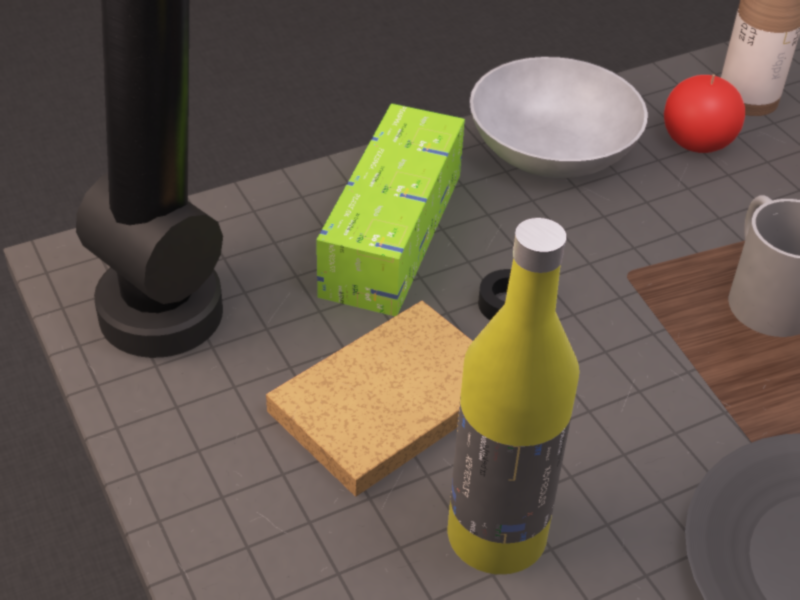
Please tell me the depth of the box at (x=377, y=397) as seen from the camera.
A: 100.7 centimetres
B: 198.0 centimetres
Answer:
A
Now determine: the bottle at (x=514, y=415) or the point at (x=715, y=381), which is farther from the camera?
A: the bottle at (x=514, y=415)
B: the point at (x=715, y=381)
Answer:
B
Work out how far the mug at (x=769, y=269) is from the camera's viewpoint.
A: 62.0 centimetres
B: 105.9 centimetres
C: 180.9 centimetres
D: 309.0 centimetres
Answer:
B
what is distance between the point at (x=691, y=147) and the bowl at (x=557, y=116)
A: 7.7 centimetres
B: 14.6 centimetres
Answer:
B
